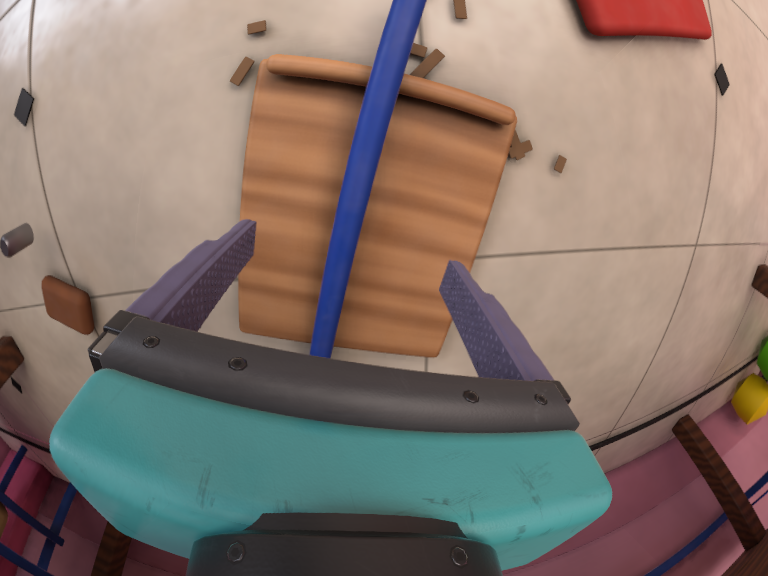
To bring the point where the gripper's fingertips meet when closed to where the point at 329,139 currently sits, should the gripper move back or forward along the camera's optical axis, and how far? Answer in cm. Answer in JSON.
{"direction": "forward", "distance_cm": 10.6}

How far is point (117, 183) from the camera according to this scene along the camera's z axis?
31.2 cm

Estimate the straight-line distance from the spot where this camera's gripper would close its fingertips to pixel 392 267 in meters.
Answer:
0.19

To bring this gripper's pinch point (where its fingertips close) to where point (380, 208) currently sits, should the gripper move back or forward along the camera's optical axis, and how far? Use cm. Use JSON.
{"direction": "forward", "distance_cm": 14.8}

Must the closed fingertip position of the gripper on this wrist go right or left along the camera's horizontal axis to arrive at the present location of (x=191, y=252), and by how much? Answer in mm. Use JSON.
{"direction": "left", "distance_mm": 69}

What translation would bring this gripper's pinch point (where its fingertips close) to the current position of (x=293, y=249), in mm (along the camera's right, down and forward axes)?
(-87, -25, 163)

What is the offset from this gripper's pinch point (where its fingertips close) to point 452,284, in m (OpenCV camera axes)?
(0.065, 0.019, -0.008)

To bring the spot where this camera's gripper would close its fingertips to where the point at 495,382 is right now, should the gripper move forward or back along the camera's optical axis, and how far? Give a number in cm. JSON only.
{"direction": "back", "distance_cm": 12.1}

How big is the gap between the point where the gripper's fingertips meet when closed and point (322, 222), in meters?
0.17

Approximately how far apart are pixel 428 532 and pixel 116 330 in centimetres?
9.8

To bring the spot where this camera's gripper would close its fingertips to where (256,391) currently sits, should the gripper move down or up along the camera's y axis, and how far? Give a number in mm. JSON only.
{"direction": "down", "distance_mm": 43}

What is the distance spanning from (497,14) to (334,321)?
430 millimetres

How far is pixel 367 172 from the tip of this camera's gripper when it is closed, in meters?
0.12

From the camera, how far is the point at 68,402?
0.51 m

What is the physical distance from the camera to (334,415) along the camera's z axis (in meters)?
0.06

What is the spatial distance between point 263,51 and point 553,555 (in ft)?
4.64

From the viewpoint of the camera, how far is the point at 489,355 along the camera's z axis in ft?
0.45

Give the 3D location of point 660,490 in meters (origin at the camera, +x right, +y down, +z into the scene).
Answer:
(1.120, 0.820, 0.753)

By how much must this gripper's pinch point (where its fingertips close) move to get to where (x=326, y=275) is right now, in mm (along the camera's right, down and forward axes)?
(-43, 7, 146)

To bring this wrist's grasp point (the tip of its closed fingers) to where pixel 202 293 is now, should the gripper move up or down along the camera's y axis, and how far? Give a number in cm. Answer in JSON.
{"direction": "down", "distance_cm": 2.3}
